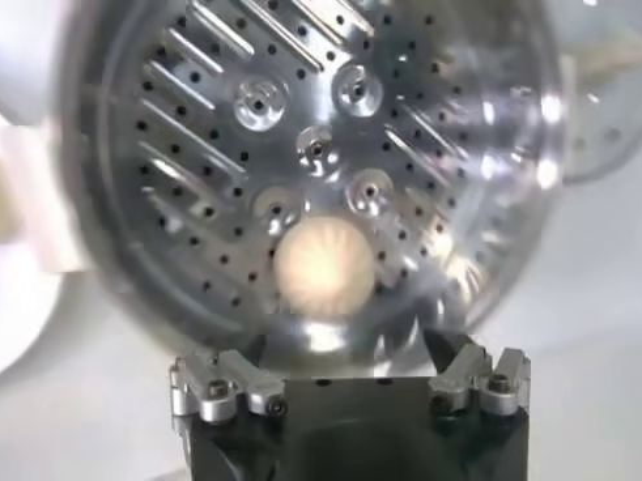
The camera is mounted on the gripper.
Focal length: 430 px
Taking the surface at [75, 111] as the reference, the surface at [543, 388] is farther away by 32 cm.
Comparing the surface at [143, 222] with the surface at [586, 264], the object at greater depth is the surface at [586, 264].
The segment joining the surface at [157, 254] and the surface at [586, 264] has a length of 55 cm.
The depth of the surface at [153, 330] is 24 cm.
